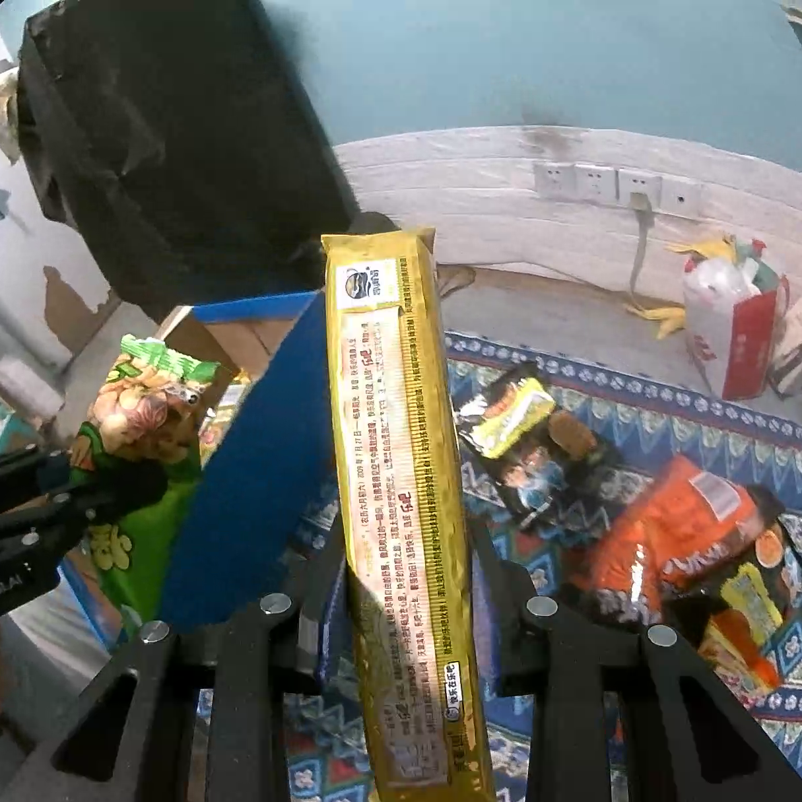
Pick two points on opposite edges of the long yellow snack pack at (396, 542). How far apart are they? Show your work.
True size ≈ 2.9 cm
Opposite edges: (347, 547), (465, 535)
Size in the image = √((465 − 347)² + (547 − 535)²) = 119 px
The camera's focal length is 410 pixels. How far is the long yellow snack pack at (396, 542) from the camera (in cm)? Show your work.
Depth = focal length × true size / size in the image = 410 × 2.9 / 119 = 10.0 cm
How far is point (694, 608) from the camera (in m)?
0.183
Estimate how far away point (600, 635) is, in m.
0.069
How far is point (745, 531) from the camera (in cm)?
17.1
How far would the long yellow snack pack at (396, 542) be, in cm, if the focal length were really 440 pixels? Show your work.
Depth = focal length × true size / size in the image = 440 × 2.9 / 119 = 10.7 cm
